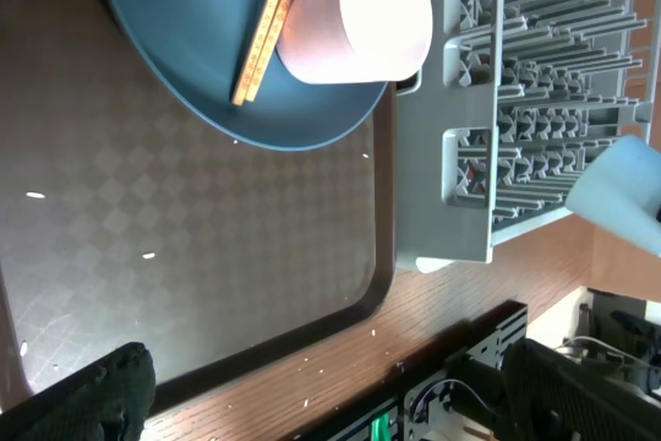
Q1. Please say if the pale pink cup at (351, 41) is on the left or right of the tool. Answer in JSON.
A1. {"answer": "right"}

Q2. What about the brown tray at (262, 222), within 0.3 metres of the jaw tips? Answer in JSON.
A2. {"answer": true}

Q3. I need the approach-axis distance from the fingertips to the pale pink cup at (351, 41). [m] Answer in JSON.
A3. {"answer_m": 0.160}

